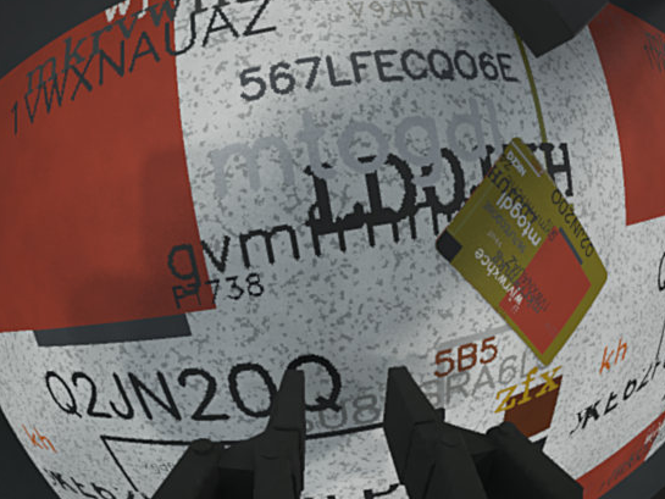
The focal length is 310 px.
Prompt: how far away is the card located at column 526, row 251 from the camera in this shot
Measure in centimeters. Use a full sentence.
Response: The depth of the card located at column 526, row 251 is 10.2 cm.

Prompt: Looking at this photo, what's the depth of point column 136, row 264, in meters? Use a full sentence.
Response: The estimated depth of point column 136, row 264 from the camera is 0.094 m.

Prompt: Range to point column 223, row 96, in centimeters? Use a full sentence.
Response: The depth of point column 223, row 96 is 8.8 cm.

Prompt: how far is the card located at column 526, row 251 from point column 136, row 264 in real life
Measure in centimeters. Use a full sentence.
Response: The vector from point column 136, row 264 to the card located at column 526, row 251 has a length of 14.1 cm.

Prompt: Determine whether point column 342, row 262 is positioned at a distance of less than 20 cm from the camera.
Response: Yes.

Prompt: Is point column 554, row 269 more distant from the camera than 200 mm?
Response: No.

